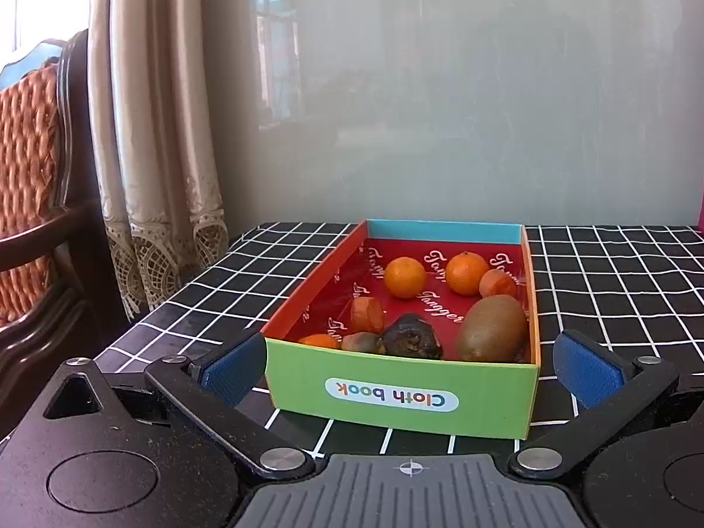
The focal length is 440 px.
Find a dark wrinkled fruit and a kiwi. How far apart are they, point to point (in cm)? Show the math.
Dark wrinkled fruit: pixel (412, 337), depth ≈ 30.1 cm
Kiwi: pixel (492, 327), depth ≈ 28.6 cm
Gap in the image plane ≈ 5.5 cm
Depth gap = 30.1 - 28.6 = 1.5 cm
Total distance = sqrt(gap in the image plane^2 + depth gap^2) = sqrt(5.5^2 + 1.5^2) = 5.7 cm
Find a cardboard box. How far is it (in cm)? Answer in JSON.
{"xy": [406, 393], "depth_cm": 23.6}
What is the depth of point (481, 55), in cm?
58.7
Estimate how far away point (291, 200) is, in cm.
70.9
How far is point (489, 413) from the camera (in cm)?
23.2
